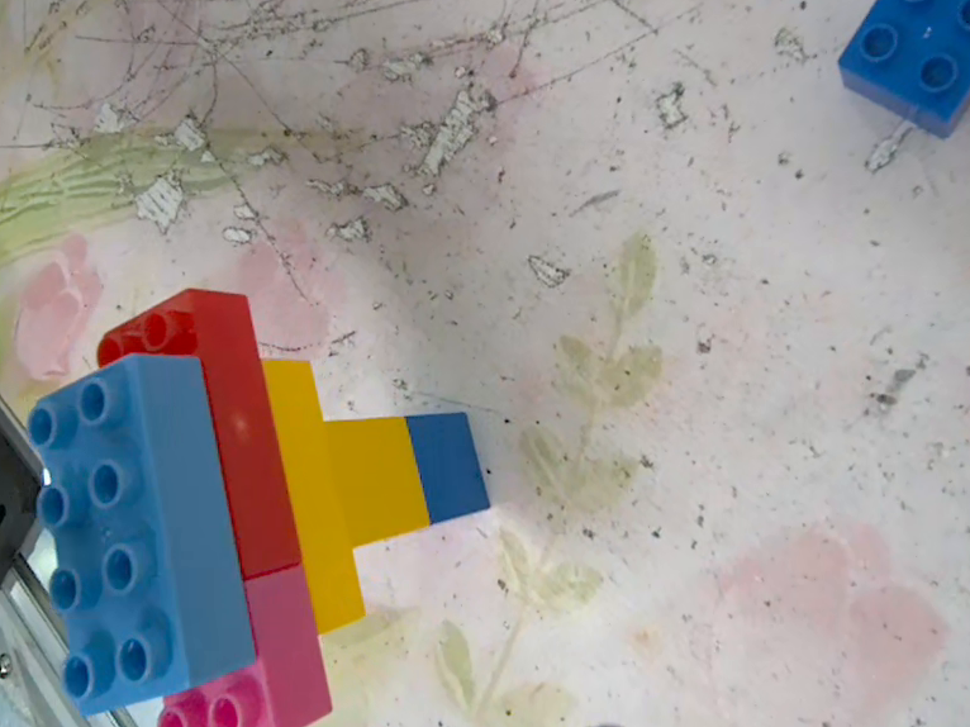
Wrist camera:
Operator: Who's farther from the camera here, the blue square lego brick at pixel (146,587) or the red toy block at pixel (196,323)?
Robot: The red toy block.
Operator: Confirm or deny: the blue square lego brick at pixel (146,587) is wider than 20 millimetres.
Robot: Yes.
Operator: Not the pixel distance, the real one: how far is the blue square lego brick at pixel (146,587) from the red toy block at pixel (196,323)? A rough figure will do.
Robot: 2 inches.
